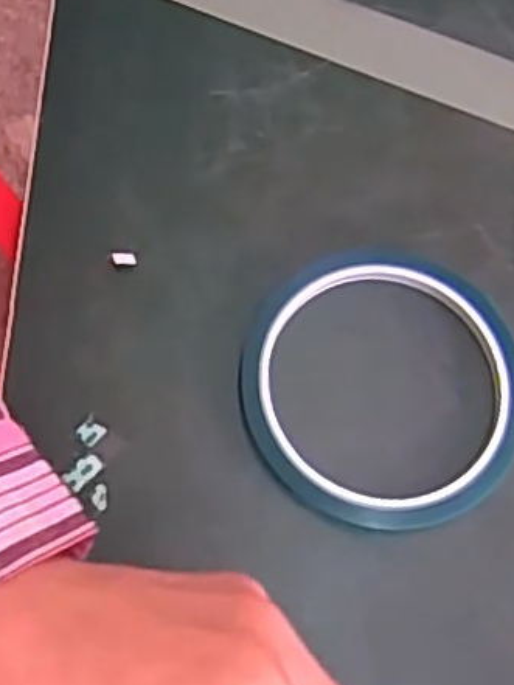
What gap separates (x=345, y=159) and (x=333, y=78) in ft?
0.12

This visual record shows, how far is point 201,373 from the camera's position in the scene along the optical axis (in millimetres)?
310

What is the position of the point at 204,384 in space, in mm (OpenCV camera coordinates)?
(-18, 13, 308)

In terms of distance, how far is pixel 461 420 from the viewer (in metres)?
0.30

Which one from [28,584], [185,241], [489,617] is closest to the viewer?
[28,584]

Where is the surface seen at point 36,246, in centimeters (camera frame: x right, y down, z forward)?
(-7.9, -3.5, 32.1)

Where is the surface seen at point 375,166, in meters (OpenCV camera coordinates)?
(0.044, -0.066, 0.338)

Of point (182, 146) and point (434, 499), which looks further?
point (182, 146)

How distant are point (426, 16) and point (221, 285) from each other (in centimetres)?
14.4

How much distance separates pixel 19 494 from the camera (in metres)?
0.24

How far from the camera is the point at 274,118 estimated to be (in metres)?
0.34

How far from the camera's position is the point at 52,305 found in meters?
0.31

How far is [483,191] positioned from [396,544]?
132mm

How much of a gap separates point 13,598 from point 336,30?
0.25m

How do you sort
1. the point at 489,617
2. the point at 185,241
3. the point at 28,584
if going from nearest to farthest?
the point at 28,584
the point at 489,617
the point at 185,241

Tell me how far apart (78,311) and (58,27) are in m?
0.12

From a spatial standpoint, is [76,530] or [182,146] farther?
[182,146]

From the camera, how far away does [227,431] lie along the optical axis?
30.3cm

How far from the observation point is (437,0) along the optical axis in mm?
362

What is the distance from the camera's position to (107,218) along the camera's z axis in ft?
1.07

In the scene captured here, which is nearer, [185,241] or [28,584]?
[28,584]

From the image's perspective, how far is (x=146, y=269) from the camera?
31.9cm

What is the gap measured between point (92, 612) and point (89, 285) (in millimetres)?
129
